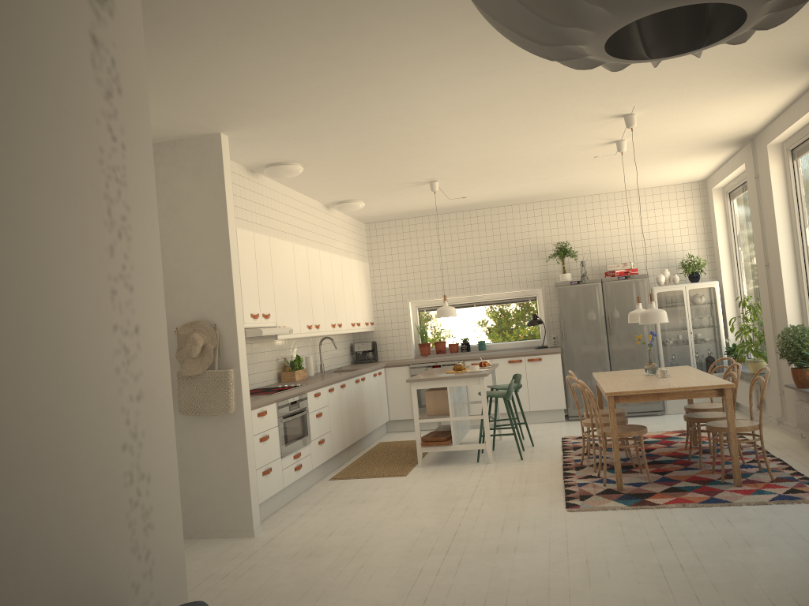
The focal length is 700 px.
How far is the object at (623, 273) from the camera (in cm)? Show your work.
Edges: (604, 274), (638, 271)
Actual size: about 43.2 cm
Size in pixels = sqrt((638 - 604)^2 + (274 - 271)^2) = 34 px
Distance from the camera = focal length * actual size / size in pixels = 700 * 43.2 / 34 = 889.4 cm
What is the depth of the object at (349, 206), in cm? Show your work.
Edges: (333, 206), (365, 205)
Actual size: about 37.3 cm
Size in pixels = sqrt((365 - 333)^2 + (206 - 205)^2) = 32 px
Distance from the camera = focal length * actual size / size in pixels = 700 * 37.3 / 32 = 815.9 cm
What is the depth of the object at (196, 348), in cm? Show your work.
Edges: (196, 321), (196, 375)
Actual size: about 38.4 cm
Size in pixels = 375 - 321 = 54 px
Distance from the camera = focal length * actual size / size in pixels = 700 * 38.4 / 54 = 497.8 cm
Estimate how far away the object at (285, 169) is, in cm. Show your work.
Edges: (263, 170), (303, 170)
Actual size: about 35.3 cm
Size in pixels = 303 - 263 = 40 px
Distance from the camera = focal length * actual size / size in pixels = 700 * 35.3 / 40 = 617.7 cm
